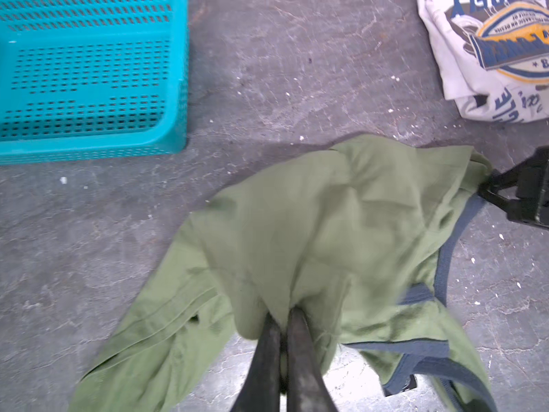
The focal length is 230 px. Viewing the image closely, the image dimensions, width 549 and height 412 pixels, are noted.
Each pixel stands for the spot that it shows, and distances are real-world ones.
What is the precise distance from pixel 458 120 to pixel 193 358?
18.54 inches

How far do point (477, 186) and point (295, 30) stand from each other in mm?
345

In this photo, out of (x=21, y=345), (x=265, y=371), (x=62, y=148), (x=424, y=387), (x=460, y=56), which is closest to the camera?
(x=265, y=371)

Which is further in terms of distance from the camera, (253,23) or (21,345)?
(253,23)

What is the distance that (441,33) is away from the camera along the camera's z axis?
340 mm

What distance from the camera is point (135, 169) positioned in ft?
1.091

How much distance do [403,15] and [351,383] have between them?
1.714 ft

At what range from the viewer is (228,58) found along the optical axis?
363mm

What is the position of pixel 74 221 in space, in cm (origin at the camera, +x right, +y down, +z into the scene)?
(-26.8, 1.9, 32.2)

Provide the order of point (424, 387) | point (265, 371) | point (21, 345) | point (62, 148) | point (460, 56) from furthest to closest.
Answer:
1. point (460, 56)
2. point (21, 345)
3. point (424, 387)
4. point (62, 148)
5. point (265, 371)

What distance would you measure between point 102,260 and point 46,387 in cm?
13.9

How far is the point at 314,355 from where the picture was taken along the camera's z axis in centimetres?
7.3

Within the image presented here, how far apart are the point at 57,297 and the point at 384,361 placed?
0.386 meters

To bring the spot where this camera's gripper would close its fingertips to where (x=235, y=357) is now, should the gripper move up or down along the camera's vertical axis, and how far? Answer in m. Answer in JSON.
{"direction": "down", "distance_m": 0.119}

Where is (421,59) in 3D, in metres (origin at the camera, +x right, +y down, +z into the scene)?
(0.238, -0.222, 0.354)

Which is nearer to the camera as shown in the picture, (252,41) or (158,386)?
(158,386)

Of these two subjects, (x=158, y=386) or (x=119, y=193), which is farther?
(x=119, y=193)

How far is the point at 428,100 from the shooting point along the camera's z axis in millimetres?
339

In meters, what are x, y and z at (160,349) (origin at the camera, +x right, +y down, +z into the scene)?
(-0.134, 0.158, 0.284)

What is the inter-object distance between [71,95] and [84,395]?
0.375 m

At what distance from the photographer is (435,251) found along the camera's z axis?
0.820ft

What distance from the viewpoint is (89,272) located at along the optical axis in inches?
12.14

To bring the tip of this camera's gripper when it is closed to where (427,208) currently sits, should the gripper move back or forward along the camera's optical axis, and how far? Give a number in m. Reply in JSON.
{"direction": "forward", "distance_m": 0.139}

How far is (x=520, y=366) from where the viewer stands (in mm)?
263

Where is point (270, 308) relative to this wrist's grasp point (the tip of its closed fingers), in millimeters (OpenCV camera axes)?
(-5, -4, 13)

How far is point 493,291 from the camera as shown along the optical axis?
0.920ft

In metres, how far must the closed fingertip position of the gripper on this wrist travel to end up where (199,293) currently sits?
0.200
